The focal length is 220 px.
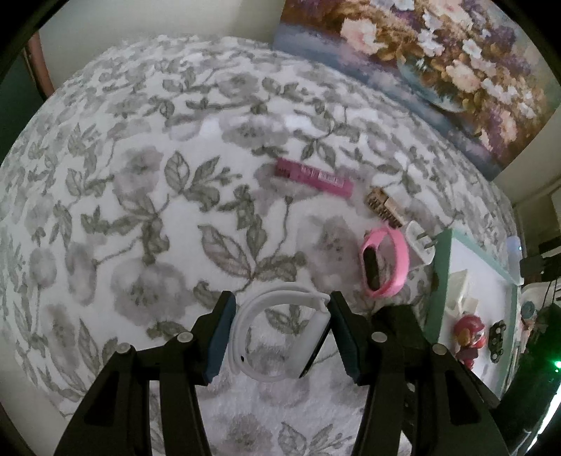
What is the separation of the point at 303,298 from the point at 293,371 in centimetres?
4.7

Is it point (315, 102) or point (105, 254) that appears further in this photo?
point (315, 102)

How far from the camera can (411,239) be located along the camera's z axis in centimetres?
16.6

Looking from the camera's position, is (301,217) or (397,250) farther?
(301,217)

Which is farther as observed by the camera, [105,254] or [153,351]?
[105,254]

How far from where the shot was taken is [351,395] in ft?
0.509

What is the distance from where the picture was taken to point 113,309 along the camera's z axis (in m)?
0.139

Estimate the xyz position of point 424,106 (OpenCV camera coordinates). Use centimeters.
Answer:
(28.6, -26.6, 28.9)

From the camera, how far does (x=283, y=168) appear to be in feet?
0.650

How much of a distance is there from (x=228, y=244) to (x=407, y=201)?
0.214 metres

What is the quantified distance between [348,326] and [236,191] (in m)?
0.151

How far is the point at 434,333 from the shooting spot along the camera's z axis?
0.537 feet

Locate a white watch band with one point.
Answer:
(276, 294)

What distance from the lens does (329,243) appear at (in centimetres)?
19.4

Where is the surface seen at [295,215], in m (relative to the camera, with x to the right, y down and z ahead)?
(0.014, -0.023, 0.196)

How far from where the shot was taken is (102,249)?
0.494 ft

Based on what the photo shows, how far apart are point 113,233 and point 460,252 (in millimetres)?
414

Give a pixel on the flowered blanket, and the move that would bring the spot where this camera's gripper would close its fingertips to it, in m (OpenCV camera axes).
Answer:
(140,210), offset (-0.130, -0.063, 0.038)

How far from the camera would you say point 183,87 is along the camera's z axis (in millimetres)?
226
